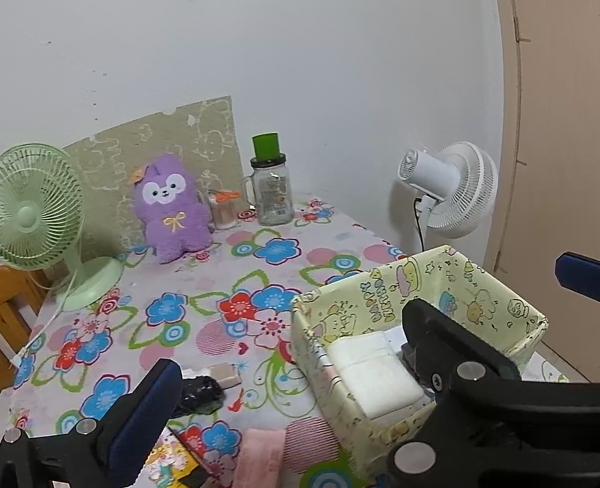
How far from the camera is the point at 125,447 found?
0.201 ft

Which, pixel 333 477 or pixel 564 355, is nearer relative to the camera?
pixel 333 477

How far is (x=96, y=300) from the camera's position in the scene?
0.484 m

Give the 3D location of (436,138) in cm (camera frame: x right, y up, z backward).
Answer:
(45.7, 36.8, -92.4)

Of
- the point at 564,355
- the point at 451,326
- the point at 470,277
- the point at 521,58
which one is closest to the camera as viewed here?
the point at 451,326

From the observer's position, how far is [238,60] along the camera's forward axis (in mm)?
599

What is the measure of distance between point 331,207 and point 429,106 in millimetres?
527

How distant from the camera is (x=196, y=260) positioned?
56.1 centimetres

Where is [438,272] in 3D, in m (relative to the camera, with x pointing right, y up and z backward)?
(0.162, -0.030, -0.329)

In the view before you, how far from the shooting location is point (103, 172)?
56.7 centimetres

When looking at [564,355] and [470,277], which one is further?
[564,355]

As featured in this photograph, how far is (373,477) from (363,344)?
0.439 ft

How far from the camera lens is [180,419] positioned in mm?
270

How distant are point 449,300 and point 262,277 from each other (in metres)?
0.286

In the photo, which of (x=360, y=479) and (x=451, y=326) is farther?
(x=360, y=479)

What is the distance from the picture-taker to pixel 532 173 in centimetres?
92.3

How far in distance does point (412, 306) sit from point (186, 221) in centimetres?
54.1

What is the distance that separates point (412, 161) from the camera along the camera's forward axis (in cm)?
75.7

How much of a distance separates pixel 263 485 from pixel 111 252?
2.107 ft

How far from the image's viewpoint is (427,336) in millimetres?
82

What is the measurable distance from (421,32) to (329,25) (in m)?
0.328

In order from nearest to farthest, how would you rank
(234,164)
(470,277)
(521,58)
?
1. (470,277)
2. (234,164)
3. (521,58)

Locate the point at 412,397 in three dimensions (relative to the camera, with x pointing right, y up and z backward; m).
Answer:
(0.103, -0.139, -0.241)
